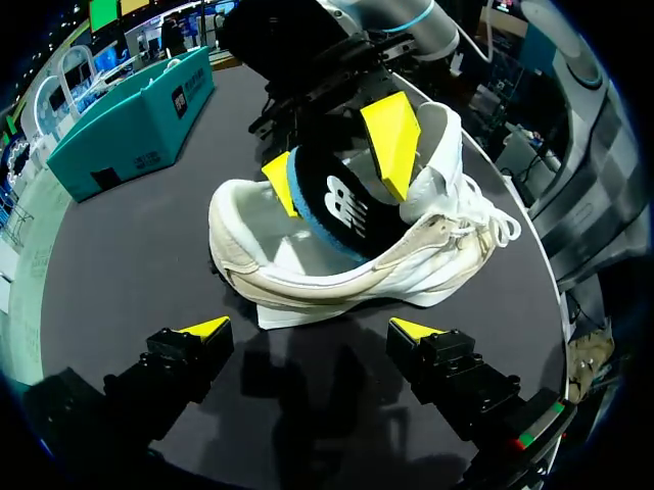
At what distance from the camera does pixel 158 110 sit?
19.9cm

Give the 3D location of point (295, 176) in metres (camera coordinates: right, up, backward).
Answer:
(-0.011, 0.031, -0.096)

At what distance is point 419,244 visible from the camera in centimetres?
10.9

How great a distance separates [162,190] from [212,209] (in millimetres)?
238

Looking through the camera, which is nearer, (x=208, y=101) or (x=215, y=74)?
(x=208, y=101)

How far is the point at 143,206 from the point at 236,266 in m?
0.254

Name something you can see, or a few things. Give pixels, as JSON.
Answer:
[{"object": "insole", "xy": [342, 204]}]

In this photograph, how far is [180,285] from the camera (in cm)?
18.5

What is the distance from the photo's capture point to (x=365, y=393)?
15.0cm

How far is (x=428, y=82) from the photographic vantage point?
1857 mm

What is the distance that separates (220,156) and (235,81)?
406 mm

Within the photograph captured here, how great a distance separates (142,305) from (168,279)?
0.046 meters

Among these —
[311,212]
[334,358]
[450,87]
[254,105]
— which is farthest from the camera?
[450,87]

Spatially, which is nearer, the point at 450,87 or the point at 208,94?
the point at 208,94

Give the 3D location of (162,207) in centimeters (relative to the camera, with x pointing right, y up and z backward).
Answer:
(-21.0, 4.9, -23.0)

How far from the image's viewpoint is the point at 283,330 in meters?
0.175

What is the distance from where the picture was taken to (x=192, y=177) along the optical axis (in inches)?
10.15

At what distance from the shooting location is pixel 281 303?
0.130 meters
